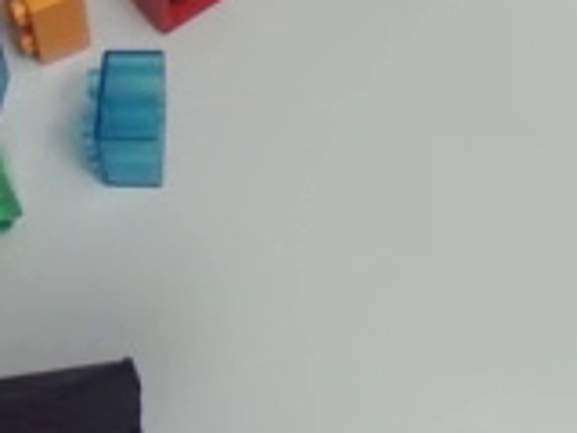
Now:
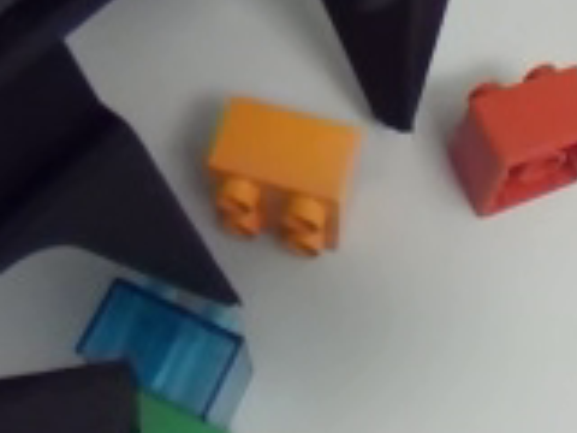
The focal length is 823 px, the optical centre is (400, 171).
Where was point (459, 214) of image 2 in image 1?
[148, 33]
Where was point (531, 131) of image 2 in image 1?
out of view
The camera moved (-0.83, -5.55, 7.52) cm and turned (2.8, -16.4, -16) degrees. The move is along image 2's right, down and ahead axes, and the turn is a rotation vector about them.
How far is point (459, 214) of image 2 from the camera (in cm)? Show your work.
In image 1: (148, 33)
Lens distortion: too large to triangulate
Depth ≈ 21.4 cm
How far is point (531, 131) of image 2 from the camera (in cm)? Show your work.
In image 1: out of view, so can't triangulate
Depth ≈ 19.1 cm
